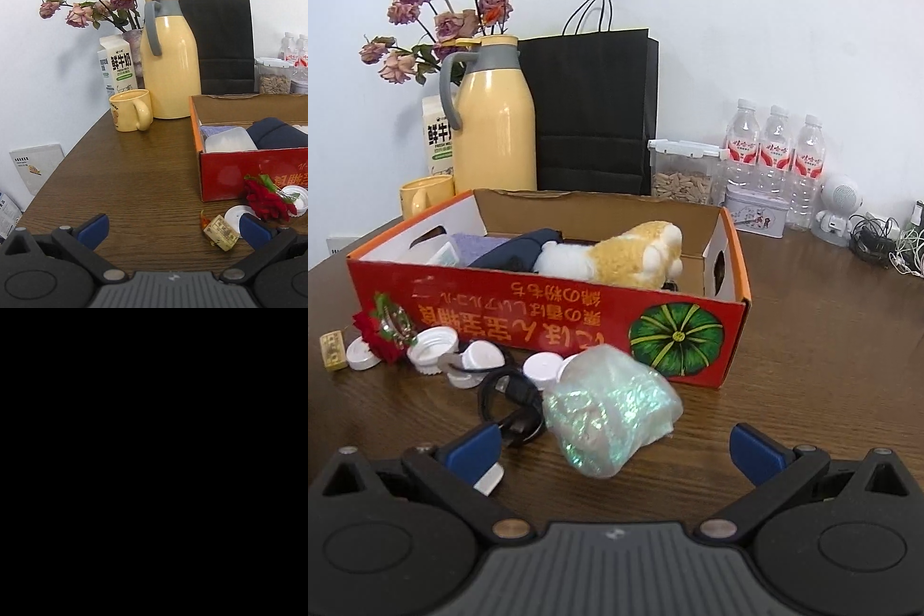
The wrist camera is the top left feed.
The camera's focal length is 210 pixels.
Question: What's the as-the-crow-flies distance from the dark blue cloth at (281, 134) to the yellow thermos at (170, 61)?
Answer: 285 millimetres

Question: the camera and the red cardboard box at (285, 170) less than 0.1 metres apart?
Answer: No

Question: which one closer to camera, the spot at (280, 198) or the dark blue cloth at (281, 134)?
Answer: The spot at (280, 198)

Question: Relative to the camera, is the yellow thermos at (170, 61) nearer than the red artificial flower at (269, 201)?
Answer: No

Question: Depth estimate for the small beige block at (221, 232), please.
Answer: 176 millimetres

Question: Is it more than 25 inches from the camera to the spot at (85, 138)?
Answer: No

